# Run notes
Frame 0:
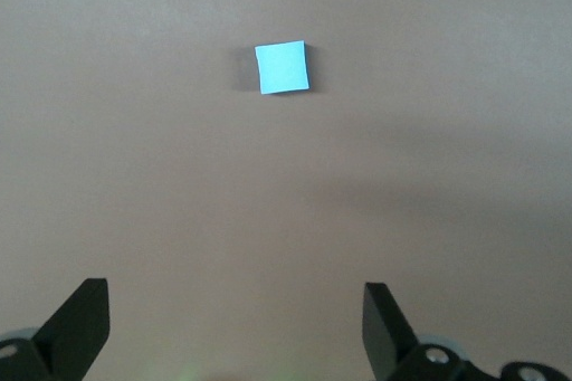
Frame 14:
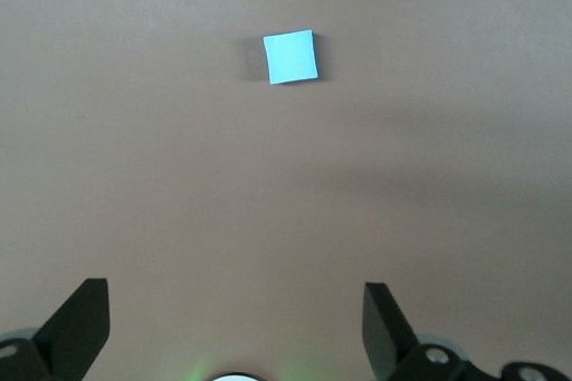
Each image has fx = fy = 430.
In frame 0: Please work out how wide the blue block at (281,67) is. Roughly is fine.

About 6 cm across.

